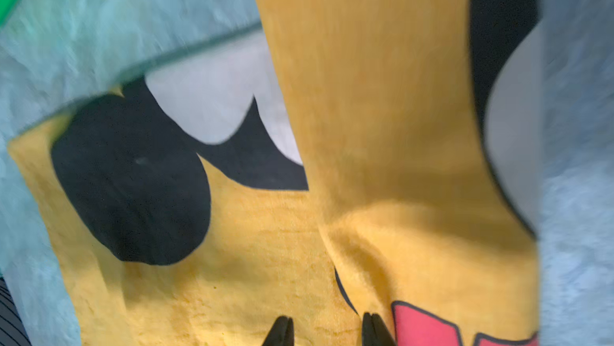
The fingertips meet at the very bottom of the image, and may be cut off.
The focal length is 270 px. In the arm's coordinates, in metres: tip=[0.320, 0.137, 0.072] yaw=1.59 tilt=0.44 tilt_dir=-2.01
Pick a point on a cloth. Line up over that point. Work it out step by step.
Cloth: pixel (377, 229)
Spot straight below the gripper: (358, 257)
Error right in the image ≈ 0.008 m
Error up in the image ≈ 0.016 m
Image right, in the arm's axes = (cos(yaw), sin(yaw)) = (cos(1.59), sin(1.59)) = (-0.019, 1.000)
Image up, in the arm's axes = (-sin(yaw), cos(yaw)) = (-1.000, -0.019)
Move = error right · image right + error up · image up = 0.008 · (-0.019, 1.000) + 0.016 · (-1.000, -0.019) = (-0.016, 0.008) m
Goal = tip + move = (0.320, 0.137) + (-0.016, 0.008) = (0.304, 0.145) m
Distance to move = √((-0.016)² + 0.008²) = 0.018 m
Lined up before the move (within 0.02 m)? 0.018 < 0.02, so yes
